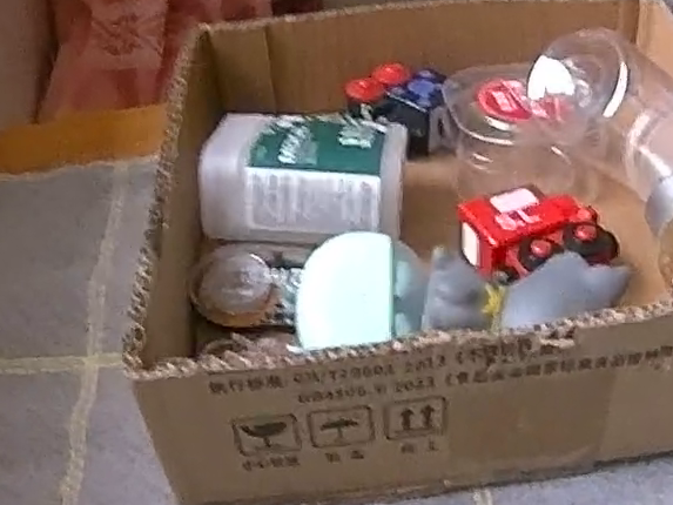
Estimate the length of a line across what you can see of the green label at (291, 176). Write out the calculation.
Physical span ≈ 5.7 cm
Endpoints: (241, 174), (383, 180)
Span in the image = √((383 - 241)² + (180 - 174)²) = 142 px
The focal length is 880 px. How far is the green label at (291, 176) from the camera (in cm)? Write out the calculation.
Distance from the camera = focal length × physical span / span in the image = 880 × 5.7 / 142 = 35.3 cm
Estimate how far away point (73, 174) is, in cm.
47.0
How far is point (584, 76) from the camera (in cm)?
38.5
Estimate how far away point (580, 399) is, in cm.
27.4
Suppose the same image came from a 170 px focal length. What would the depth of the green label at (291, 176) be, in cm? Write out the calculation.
Distance from the camera = focal length × physical span / span in the image = 170 × 5.7 / 142 = 6.8 cm
